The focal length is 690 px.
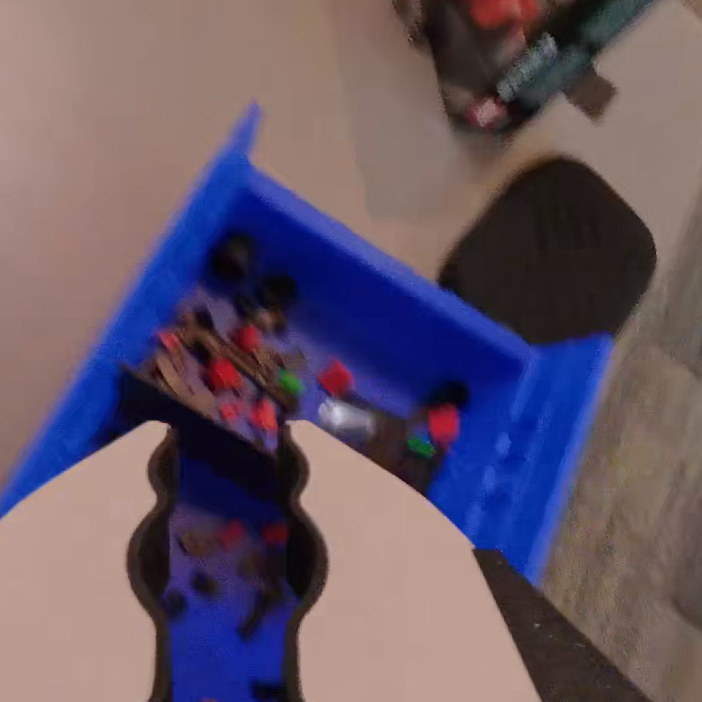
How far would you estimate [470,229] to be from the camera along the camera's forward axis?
48.7 centimetres

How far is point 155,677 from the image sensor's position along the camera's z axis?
6.7 centimetres

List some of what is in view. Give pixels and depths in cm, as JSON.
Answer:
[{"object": "black chair seat", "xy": [552, 252], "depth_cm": 50.7}, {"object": "blue parts bin", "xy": [561, 455], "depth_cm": 34.2}]

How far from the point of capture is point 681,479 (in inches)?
59.57

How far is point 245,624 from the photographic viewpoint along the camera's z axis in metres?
0.33

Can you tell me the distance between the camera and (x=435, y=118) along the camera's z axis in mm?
534
